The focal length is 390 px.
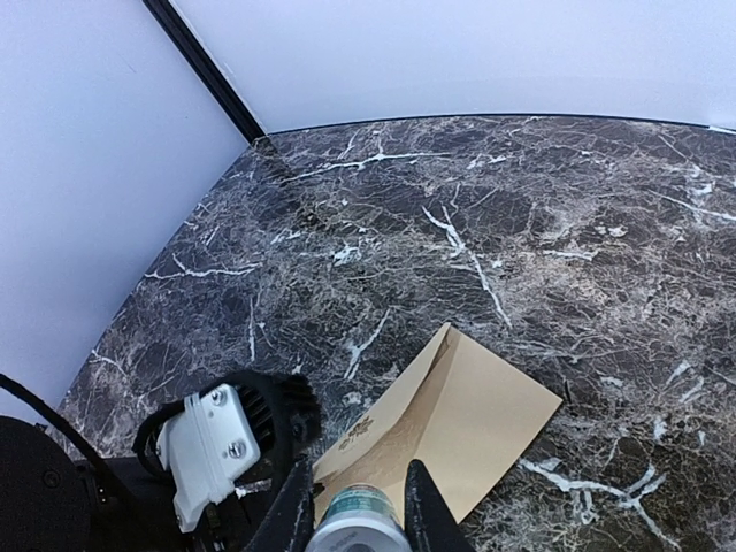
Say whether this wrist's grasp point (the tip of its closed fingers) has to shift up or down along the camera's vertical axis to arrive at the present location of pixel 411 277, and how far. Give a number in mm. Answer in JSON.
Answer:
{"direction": "up", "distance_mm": 51}

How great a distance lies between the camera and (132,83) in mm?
571

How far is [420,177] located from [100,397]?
1.704ft

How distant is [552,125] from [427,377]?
1.033ft

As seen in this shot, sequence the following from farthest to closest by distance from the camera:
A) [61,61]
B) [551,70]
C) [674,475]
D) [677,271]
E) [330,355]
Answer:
[61,61]
[551,70]
[330,355]
[677,271]
[674,475]

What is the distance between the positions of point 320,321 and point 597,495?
27.1 cm

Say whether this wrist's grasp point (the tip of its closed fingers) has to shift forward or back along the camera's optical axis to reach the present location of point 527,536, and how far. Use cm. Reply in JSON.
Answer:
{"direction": "forward", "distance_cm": 9.1}

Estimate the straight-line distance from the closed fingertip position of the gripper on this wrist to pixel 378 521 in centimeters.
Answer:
3.0

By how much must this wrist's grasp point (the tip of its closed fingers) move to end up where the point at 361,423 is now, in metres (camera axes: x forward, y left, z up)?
(0.181, -0.003, -0.055)

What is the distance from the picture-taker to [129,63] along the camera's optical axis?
0.555 meters

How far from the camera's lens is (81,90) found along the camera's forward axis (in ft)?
1.643

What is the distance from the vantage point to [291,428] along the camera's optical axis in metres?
0.143

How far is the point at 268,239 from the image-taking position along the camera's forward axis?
0.488 meters

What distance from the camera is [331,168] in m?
0.528

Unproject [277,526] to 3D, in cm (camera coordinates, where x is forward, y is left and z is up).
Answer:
(6.4, 1.5, -4.7)

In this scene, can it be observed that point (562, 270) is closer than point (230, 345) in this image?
Yes

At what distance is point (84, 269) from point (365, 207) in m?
0.497

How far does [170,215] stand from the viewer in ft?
2.240

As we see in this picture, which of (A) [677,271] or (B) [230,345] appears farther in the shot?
(B) [230,345]

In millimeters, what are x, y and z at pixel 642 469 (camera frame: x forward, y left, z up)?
(174, -171, -115)

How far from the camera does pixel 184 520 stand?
0.493ft

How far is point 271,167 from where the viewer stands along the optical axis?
0.619m

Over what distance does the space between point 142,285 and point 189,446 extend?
0.523 m

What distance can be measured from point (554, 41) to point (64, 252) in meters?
0.765

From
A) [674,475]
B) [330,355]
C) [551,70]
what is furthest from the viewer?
[551,70]

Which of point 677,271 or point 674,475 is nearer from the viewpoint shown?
point 674,475

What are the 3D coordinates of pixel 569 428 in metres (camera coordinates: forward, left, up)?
(0.213, -0.135, -0.096)
